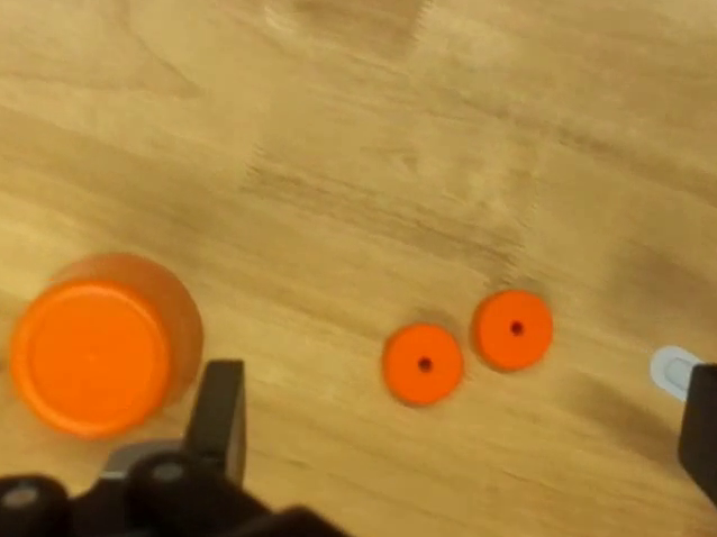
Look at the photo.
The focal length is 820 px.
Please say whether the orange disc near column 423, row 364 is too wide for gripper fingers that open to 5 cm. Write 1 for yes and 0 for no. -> 0
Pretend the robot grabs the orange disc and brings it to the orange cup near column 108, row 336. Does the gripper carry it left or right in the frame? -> left
